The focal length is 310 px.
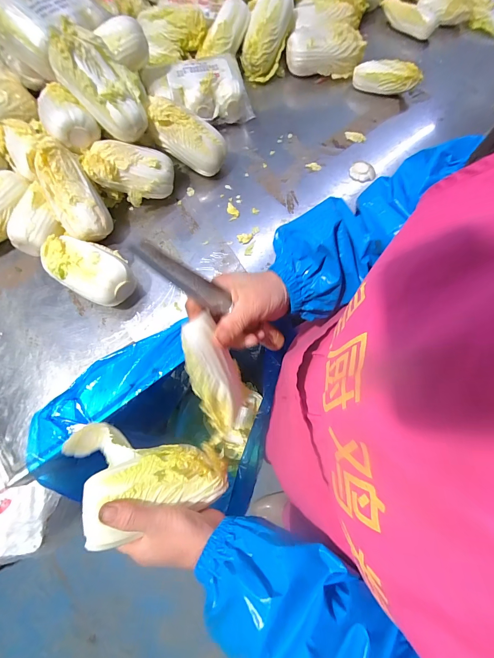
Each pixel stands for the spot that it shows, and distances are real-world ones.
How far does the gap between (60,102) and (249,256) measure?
14.45 inches

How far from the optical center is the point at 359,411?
6.85 inches

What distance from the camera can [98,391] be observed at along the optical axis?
0.455m

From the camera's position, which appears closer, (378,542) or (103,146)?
(378,542)

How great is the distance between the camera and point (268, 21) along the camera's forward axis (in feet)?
1.995

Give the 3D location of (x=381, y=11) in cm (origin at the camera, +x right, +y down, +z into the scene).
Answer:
(31.6, -74.7, 72.2)

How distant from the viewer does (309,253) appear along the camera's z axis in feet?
1.027

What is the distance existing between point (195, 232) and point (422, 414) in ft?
1.597

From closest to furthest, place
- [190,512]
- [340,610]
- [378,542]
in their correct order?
[378,542], [340,610], [190,512]

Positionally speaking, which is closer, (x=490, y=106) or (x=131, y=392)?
(x=131, y=392)

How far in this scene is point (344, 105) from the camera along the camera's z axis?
66.1cm

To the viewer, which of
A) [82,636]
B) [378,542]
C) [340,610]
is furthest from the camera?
[82,636]

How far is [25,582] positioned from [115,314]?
3.697 ft

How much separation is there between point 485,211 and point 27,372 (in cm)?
56.7

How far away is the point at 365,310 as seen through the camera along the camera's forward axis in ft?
0.697

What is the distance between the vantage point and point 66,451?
358mm

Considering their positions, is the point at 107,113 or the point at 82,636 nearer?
the point at 107,113

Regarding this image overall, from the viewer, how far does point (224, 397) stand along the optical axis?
1.020 feet

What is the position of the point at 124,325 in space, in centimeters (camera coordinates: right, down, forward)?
(-19.6, -0.5, 49.2)

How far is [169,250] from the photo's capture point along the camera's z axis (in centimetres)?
53.3

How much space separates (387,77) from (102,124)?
0.557 meters

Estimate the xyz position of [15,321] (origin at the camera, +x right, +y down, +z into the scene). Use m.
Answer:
(-0.368, -0.013, 0.488)

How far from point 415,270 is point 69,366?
48.1 centimetres
